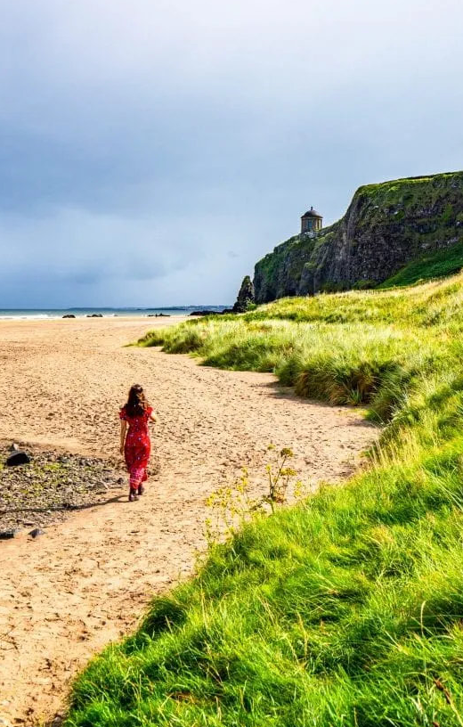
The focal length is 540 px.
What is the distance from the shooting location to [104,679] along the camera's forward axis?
3364mm

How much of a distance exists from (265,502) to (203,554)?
801mm

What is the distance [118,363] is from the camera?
19.9 metres

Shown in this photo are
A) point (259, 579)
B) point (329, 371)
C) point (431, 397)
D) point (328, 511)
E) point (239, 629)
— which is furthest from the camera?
point (329, 371)

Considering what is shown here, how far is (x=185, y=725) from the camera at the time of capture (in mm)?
2659

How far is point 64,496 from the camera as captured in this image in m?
7.58

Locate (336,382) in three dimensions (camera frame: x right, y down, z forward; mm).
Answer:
(2597, 468, 13581)

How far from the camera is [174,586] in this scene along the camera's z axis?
449cm

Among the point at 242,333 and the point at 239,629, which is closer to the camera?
the point at 239,629

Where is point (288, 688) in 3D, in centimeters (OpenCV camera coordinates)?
(27, 153, 267)

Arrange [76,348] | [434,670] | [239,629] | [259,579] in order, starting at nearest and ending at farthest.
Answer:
[434,670], [239,629], [259,579], [76,348]

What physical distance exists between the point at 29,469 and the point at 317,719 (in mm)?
7241

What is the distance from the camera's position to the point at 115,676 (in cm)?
333

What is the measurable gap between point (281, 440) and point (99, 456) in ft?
10.5

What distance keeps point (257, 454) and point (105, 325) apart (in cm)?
5113

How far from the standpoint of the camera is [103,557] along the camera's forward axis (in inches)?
217

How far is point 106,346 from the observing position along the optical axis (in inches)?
1137

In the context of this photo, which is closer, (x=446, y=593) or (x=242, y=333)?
(x=446, y=593)

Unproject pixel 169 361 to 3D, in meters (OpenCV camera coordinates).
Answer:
(-2.38, -0.10, 20.95)

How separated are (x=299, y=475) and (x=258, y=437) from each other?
2400 millimetres

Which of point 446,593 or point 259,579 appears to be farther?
point 259,579

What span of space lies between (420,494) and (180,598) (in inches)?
77.0

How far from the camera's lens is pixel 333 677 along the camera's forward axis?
2678 millimetres
